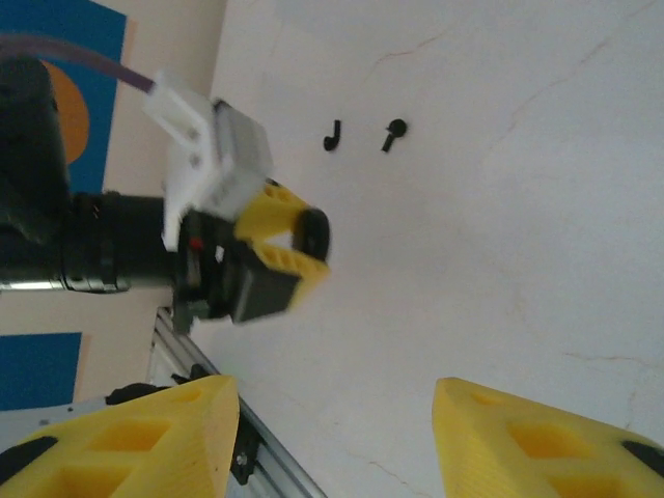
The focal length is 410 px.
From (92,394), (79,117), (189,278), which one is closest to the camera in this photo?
(189,278)

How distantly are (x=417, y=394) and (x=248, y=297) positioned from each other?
163 millimetres

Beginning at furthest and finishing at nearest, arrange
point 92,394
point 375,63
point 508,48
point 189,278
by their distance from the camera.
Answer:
point 92,394, point 375,63, point 508,48, point 189,278

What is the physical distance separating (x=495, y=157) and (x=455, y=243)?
0.217 feet

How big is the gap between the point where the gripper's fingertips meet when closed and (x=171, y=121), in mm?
163

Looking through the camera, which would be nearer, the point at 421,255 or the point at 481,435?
the point at 481,435

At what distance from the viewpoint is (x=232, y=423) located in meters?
0.090

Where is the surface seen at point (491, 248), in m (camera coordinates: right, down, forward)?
(0.112, 0.001, 0.278)

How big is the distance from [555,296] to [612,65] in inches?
5.38

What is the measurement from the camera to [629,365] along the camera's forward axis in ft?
0.699

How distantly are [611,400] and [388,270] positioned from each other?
177 millimetres

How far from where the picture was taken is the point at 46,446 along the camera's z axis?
0.061 metres

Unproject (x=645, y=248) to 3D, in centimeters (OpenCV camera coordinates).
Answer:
(16.7, 0.1, 21.2)

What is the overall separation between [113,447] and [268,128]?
49.7cm

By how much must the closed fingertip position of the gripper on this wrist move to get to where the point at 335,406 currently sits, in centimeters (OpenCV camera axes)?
(0.5, 11.6, 29.1)

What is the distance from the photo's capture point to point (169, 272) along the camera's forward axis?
0.760 ft

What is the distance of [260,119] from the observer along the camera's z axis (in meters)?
0.543

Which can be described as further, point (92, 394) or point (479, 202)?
point (92, 394)

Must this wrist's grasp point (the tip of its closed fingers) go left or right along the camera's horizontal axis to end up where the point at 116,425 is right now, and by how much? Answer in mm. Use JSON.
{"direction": "left", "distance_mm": 38}

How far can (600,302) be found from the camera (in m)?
0.226

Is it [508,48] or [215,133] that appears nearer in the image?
[215,133]

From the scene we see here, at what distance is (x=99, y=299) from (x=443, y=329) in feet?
2.125

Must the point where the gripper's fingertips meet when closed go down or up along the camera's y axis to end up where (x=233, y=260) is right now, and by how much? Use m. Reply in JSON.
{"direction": "up", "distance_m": 0.027}

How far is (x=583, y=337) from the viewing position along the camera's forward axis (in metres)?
0.231

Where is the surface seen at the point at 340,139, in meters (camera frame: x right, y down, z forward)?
(0.012, -0.109, 0.411)

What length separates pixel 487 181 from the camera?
0.285 meters

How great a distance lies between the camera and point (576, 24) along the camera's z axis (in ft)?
0.812
